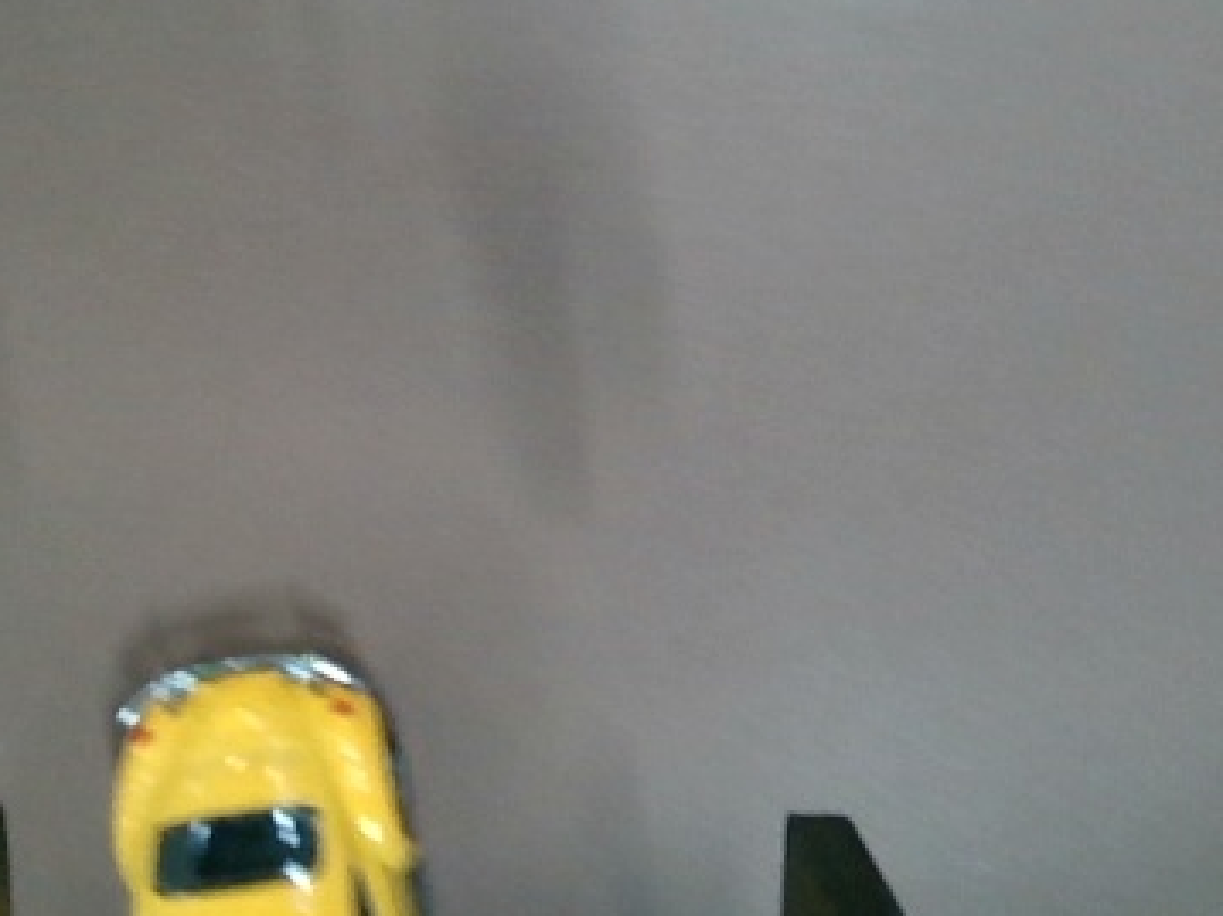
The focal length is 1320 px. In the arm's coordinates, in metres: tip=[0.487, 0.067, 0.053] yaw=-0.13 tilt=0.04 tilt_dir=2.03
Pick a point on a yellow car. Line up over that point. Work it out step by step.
Yellow car: pixel (264, 835)
Where the gripper would land: (437, 681)
Error right in the picture ≈ -0.025 m
Error up in the picture ≈ -0.015 m
Picture right, in the arm's axes = (cos(yaw), sin(yaw)) = (cos(-0.13), sin(-0.13)) = (0.992, -0.130)
Picture up, in the arm's axes = (-sin(yaw), cos(yaw)) = (0.130, 0.992)
Move = error right × picture right + error up × picture up = -0.025 × (0.992, -0.130) + (-0.015) × (0.130, 0.992) = (-0.027, -0.012) m
Target = tip + move = (0.487, 0.067) + (-0.027, -0.012) = (0.460, 0.055) m
Length of the move = √((-0.027)² + (-0.012)²) = 0.030 m
Lined up already (within 0.02 m)? 0.030 ≥ 0.02, so no
